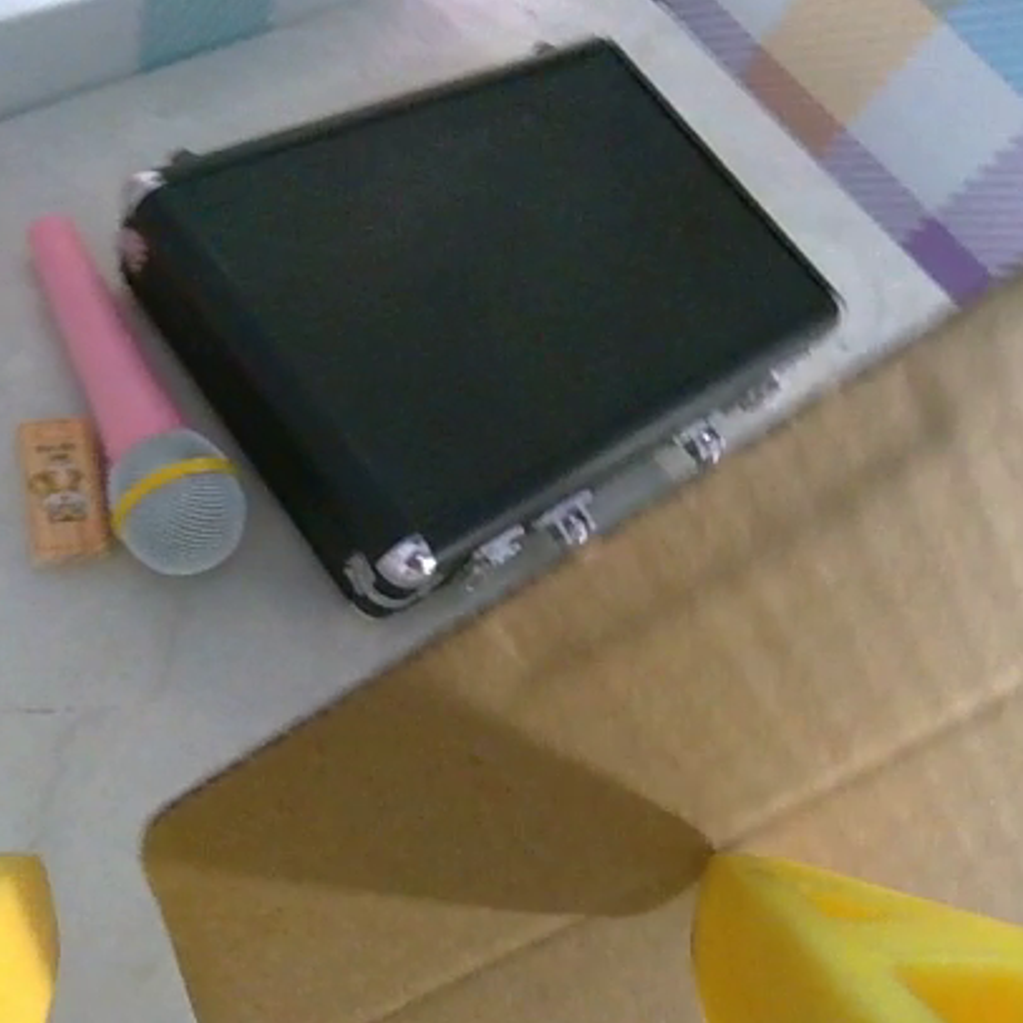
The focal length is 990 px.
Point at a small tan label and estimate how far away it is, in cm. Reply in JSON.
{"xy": [61, 472], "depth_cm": 39.3}
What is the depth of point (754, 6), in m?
0.70
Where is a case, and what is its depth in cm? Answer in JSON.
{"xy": [452, 301], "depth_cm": 41.9}
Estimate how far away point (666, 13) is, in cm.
67.2
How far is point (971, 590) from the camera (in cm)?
8.4
